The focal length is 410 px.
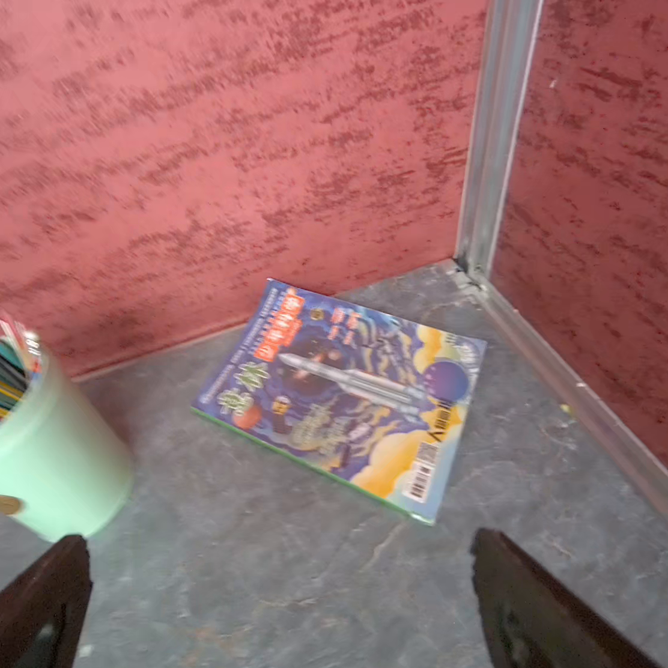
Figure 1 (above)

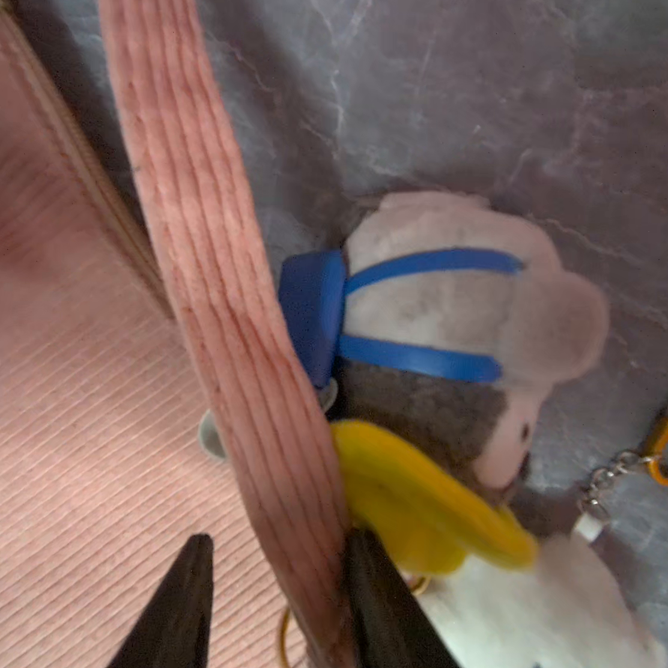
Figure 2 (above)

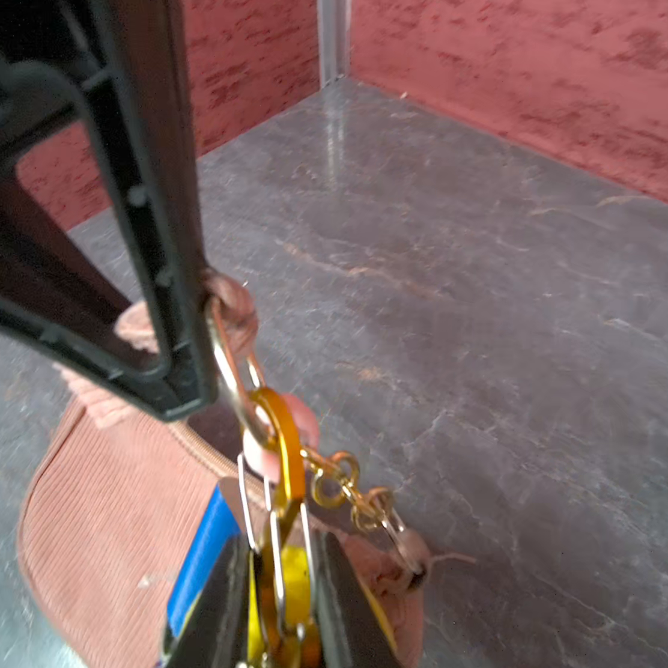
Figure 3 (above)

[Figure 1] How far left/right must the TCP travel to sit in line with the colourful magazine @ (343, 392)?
Something like 67 mm to the right.

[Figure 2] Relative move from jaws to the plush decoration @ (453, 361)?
Move 35 mm to the right, 46 mm up and 8 mm forward.

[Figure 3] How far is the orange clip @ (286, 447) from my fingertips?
About 27 mm.

